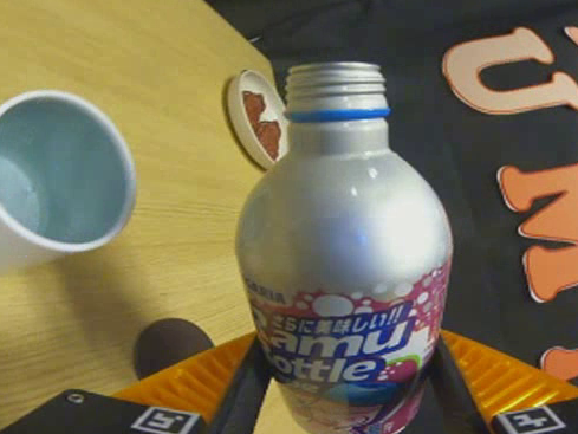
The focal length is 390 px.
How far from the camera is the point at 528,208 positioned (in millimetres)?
650

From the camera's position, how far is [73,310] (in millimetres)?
220

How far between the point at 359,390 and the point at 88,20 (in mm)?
382

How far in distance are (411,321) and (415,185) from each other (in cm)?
4.4

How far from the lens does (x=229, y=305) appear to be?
392 mm

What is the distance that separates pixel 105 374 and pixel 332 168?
0.229 metres

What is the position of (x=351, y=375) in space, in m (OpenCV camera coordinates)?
(0.018, 0.056, 0.109)

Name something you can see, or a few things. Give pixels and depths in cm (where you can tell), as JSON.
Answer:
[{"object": "cup", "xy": [27, 183], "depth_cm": 19.0}, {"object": "worktop", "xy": [46, 1]}, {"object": "bottle", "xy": [345, 260], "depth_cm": 9.2}, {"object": "coaster", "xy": [255, 116], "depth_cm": 54.9}]

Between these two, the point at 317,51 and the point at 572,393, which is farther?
the point at 317,51

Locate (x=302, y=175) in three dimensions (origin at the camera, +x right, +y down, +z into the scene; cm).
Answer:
(0.3, -1.2, 10.0)

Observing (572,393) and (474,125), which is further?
(474,125)

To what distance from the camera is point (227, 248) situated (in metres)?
0.426

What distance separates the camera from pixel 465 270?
27.30 inches

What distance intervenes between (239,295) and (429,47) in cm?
73.3

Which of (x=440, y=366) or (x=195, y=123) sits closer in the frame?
(x=440, y=366)

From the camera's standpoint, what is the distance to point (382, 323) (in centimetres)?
10.0

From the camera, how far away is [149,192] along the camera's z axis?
1.081 ft

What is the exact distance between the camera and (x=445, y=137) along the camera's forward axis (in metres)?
0.736
